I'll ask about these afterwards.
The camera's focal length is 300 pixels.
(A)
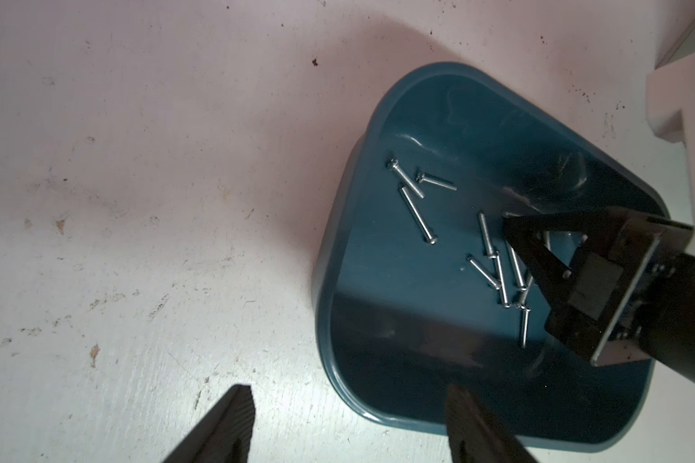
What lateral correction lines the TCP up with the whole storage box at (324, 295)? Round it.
1cm left

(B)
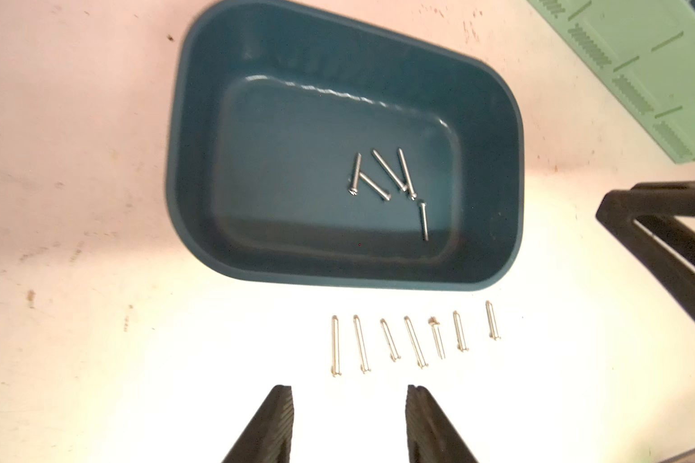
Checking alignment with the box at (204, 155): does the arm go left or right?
Left

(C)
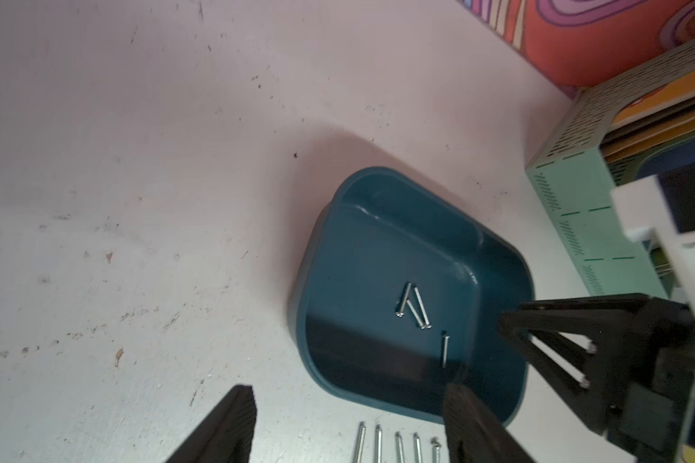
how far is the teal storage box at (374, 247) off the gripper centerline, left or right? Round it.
3cm right

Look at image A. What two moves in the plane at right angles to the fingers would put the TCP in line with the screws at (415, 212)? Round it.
5cm right and 1cm up

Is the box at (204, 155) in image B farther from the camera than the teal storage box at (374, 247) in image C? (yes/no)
No

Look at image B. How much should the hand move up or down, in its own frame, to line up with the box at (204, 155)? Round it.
4cm up

